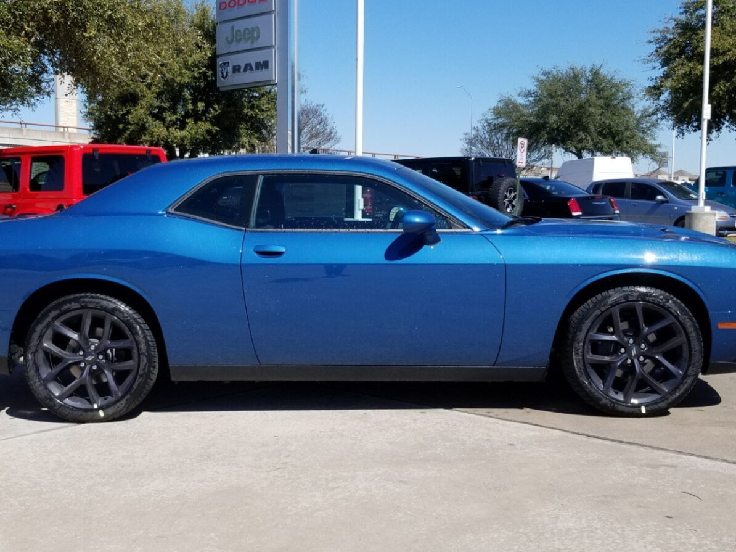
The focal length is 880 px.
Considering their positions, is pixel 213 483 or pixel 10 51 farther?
pixel 10 51

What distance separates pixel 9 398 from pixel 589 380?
355 cm

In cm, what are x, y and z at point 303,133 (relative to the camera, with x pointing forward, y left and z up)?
(5589, 411, 907)

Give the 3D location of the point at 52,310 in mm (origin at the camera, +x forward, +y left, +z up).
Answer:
(4774, 1737, -190)

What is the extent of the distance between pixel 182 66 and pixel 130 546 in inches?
1099

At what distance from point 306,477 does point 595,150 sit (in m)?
45.6

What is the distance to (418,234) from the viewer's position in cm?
477

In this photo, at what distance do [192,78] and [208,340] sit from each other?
26784mm

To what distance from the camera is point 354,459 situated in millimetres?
4207

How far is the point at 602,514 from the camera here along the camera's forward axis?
139 inches

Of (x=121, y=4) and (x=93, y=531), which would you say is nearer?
(x=93, y=531)

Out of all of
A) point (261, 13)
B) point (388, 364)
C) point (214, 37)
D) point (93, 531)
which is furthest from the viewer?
point (214, 37)

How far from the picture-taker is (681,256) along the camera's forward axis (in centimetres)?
480

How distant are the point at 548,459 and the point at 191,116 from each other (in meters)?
28.3

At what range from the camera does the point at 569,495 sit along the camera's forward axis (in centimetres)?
374

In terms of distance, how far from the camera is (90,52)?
49.6 feet

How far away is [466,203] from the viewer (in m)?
5.10

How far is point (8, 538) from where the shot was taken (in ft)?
10.8

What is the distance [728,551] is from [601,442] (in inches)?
50.7

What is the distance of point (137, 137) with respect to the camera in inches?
1227

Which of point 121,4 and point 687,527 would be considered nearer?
point 687,527

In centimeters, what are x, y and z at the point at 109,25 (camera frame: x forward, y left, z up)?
(1504, 447, 433)

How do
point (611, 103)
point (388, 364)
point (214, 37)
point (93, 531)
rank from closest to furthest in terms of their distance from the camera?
1. point (93, 531)
2. point (388, 364)
3. point (214, 37)
4. point (611, 103)
